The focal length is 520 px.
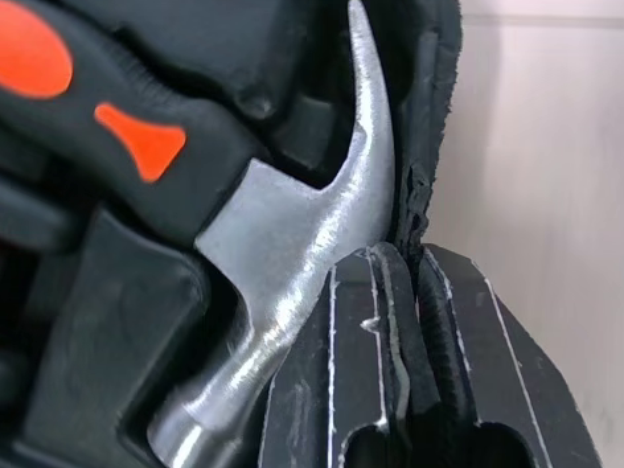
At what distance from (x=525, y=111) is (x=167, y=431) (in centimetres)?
10.8

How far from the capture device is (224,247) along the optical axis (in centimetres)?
10.5

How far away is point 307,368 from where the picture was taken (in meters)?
0.066

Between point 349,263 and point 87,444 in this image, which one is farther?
point 87,444

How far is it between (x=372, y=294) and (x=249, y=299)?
36 mm

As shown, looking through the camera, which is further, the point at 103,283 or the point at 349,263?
the point at 103,283

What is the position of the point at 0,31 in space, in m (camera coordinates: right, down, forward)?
(-0.067, -0.044, 0.114)

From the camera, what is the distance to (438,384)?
2.55 inches

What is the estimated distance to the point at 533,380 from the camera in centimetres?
6.1

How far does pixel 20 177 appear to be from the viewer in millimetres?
121

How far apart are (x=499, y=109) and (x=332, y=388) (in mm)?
93

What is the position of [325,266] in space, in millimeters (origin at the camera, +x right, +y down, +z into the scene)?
(3, 6, 101)

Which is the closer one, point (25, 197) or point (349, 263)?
point (349, 263)

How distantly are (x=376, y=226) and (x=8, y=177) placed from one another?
0.275 ft

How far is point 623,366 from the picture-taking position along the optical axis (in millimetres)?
111

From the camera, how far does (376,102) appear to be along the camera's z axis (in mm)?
100

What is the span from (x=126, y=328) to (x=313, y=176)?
0.164 ft

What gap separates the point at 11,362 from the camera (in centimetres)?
11.9

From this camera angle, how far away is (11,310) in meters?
0.126

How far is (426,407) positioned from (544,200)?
0.252 ft

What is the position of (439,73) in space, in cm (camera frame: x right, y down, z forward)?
(2.5, -3.1, 9.8)
